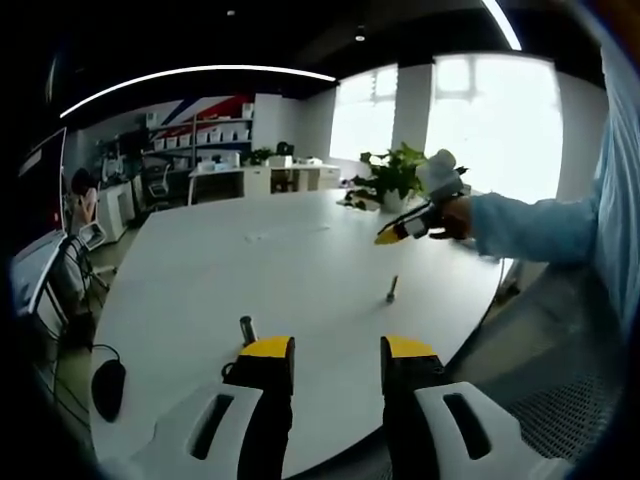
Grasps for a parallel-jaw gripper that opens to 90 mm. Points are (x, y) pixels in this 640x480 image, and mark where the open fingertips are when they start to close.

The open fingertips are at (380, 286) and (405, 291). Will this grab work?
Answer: Yes

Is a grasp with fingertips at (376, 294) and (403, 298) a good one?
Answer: No

